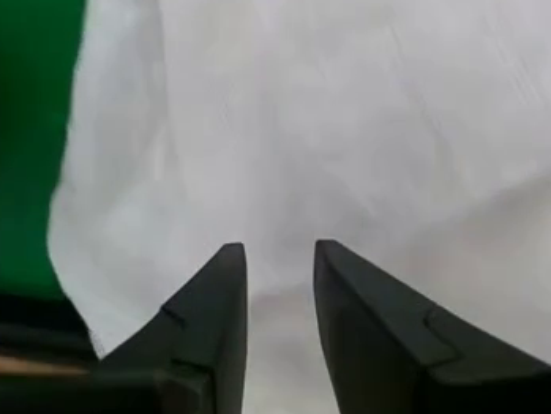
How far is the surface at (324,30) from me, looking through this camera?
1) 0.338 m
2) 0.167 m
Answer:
2
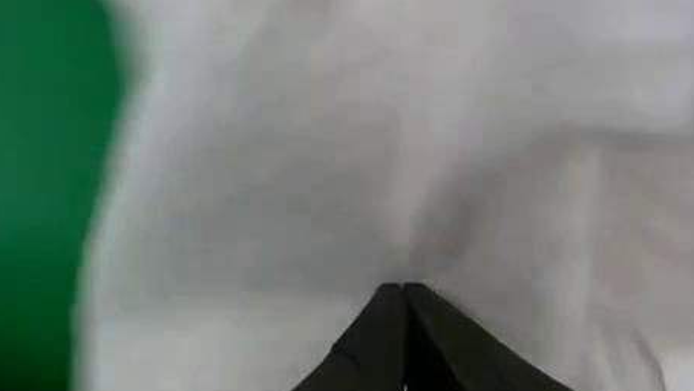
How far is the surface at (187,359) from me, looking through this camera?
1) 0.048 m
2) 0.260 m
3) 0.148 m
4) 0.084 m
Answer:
3
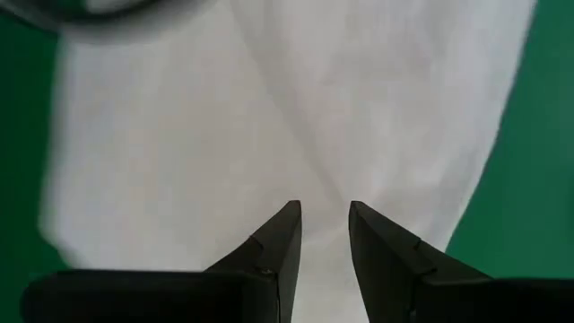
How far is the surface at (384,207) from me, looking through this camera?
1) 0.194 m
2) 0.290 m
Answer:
1
